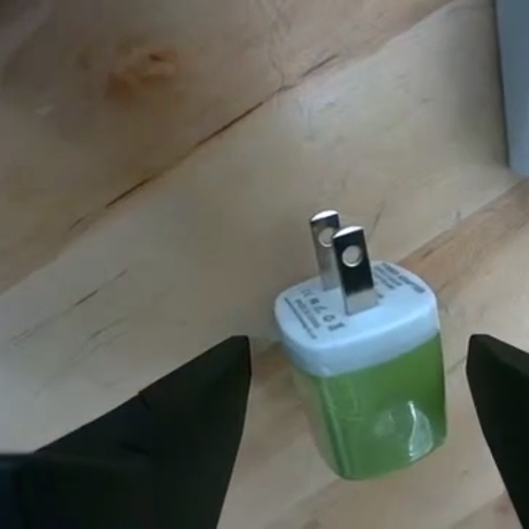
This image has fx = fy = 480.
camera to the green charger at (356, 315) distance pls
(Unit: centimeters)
The green charger at (356, 315) is at a depth of 8.4 cm.
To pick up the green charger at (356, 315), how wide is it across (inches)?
The green charger at (356, 315) has a width of 1.1 in.
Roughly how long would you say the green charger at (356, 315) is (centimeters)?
The longest visible dimension of the green charger at (356, 315) is 5.0 cm.
